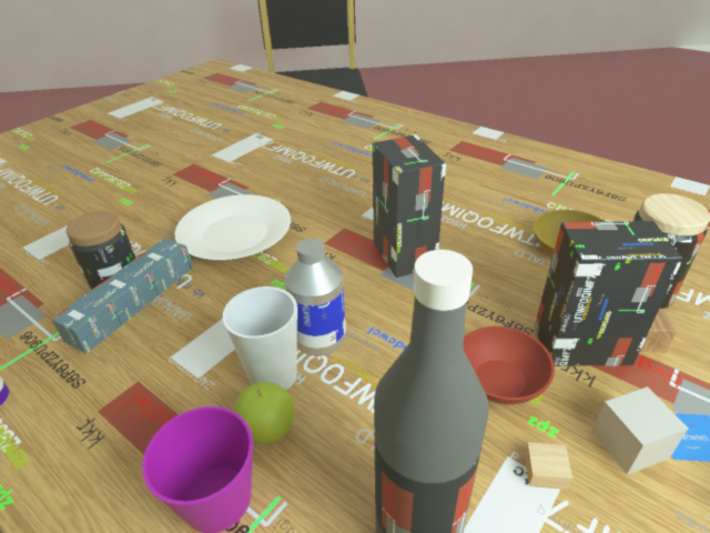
Straight-line distance, the spot at 276,410 to the bottle at pixel 429,410?
9.4 in
Does the cup at pixel 262,320 or the block at pixel 638,430 sit farther from the camera?
the cup
Camera-wise, the spot at 382,403 or the spot at 52,390, which is closer?
the spot at 382,403
please estimate depth for the bottle at pixel 429,410
12.2 in
How far do you reckon the spot at 382,403 is from the block at pixel 638,430?
11.3 in
camera to the spot at 173,473 longer than camera to the spot at 621,384? Return a boolean.
false
At what distance from the camera does the spot at 152,239 appear?
32.5 in
